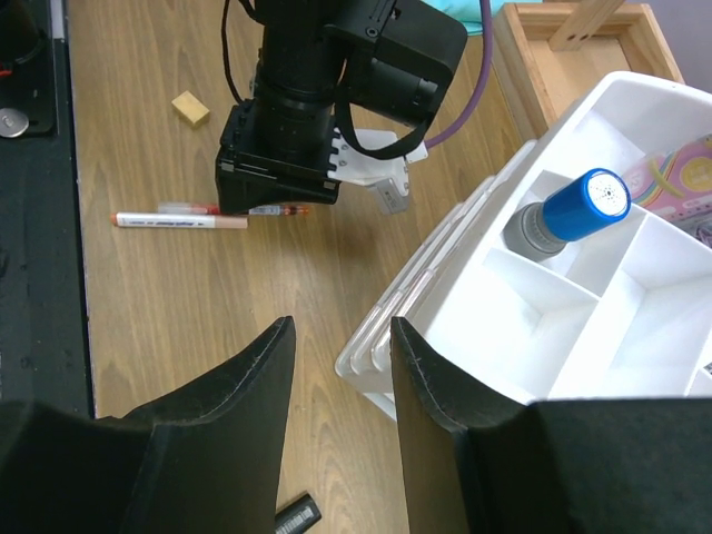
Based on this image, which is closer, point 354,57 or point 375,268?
point 354,57

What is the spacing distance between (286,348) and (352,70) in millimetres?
201

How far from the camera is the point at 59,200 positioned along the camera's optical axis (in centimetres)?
39.8

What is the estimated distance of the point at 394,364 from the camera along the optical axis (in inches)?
5.12

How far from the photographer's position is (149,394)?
374 mm

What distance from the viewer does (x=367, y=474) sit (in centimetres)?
39.9

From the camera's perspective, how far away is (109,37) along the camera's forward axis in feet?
1.481

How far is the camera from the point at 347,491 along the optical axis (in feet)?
1.284

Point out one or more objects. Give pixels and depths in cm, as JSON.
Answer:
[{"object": "blue-capped tube", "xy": [573, 211], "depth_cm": 20.7}]

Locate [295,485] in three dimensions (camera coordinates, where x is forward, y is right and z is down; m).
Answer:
(0.383, -0.056, 0.191)

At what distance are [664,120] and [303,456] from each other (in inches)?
14.89

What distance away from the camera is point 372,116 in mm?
499

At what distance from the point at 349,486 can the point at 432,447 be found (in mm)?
368

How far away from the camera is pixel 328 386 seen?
0.411 m

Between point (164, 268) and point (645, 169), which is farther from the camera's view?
point (164, 268)

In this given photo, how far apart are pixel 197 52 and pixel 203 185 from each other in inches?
6.18

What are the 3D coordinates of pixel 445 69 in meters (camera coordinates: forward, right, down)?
(0.254, 0.051, -0.117)

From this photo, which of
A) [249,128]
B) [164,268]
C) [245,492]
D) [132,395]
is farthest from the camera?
[164,268]
